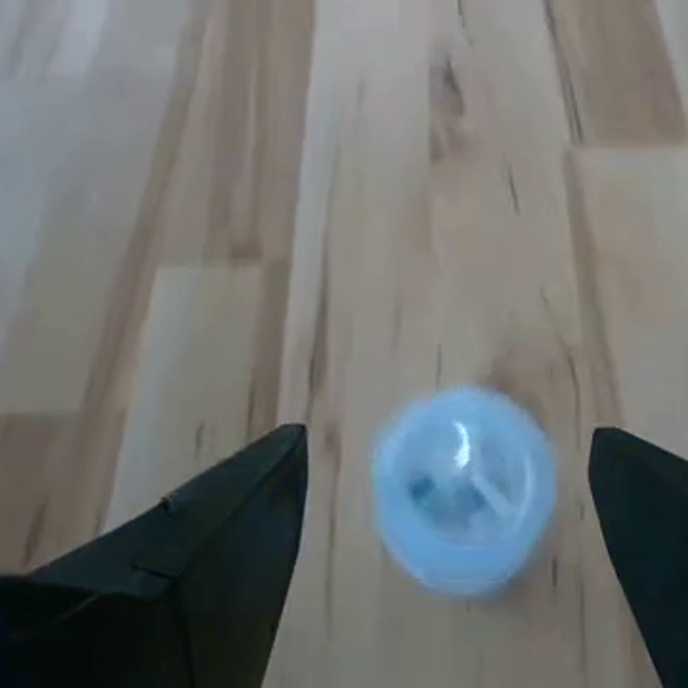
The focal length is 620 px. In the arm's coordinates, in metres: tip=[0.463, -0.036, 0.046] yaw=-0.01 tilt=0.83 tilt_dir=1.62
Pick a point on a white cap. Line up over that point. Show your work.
White cap: at (457, 492)
Spot straight below the gripper: (462, 457)
Gap right in the picture ≈ -0.001 m
Gap up in the picture ≈ -0.007 m
Picture right, in the arm's axes = (cos(yaw), sin(yaw)) = (cos(-0.01), sin(-0.01)) = (1.000, -0.010)
Picture up, in the arm's axes = (-sin(yaw), cos(yaw)) = (0.010, 1.000)
Move = gap right × picture right + gap up × picture up = -0.001 × (1.000, -0.010) + (-0.007) × (0.010, 1.000) = (-0.001, -0.007) m
New position = tip + move = (0.463, -0.036) + (-0.001, -0.007) = (0.462, -0.043) m
Distance to move = √((-0.001)² + (-0.007)²) = 0.007 m
Lined up before the move (within 0.02 m)? 0.007 < 0.02, so yes
